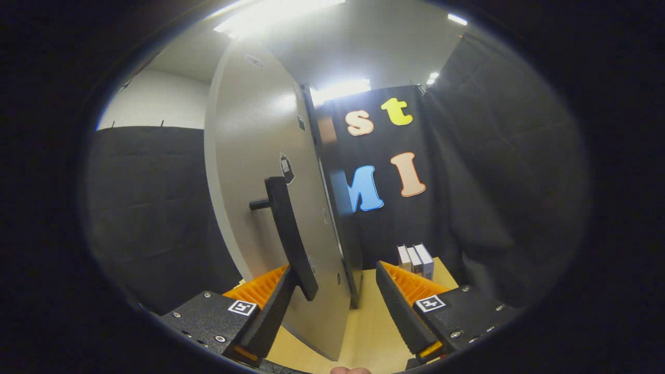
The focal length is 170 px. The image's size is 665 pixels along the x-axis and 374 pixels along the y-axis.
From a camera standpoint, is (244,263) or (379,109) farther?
(379,109)

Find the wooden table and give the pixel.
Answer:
[372,322]

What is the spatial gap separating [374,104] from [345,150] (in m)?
0.449

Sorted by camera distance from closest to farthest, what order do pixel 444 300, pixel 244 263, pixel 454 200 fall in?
pixel 444 300, pixel 244 263, pixel 454 200

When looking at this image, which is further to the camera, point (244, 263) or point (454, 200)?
point (454, 200)

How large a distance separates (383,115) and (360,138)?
0.834 feet

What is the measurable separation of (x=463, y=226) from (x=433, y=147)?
570mm

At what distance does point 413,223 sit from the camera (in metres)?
0.959

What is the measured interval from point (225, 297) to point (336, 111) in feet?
4.242

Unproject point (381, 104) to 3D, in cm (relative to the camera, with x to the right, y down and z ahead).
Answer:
(30.7, -70.8, 100.0)

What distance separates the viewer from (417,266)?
436 millimetres

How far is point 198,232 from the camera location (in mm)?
869

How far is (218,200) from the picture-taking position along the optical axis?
10.4 centimetres

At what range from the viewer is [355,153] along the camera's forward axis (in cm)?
107.1

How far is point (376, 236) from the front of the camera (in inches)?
40.92

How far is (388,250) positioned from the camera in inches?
39.88

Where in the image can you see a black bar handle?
(288,239)

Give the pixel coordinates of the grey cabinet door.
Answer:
(260, 171)

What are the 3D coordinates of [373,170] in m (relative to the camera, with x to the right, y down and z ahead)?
(0.228, -0.170, 1.038)

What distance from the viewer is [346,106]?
1.082 m
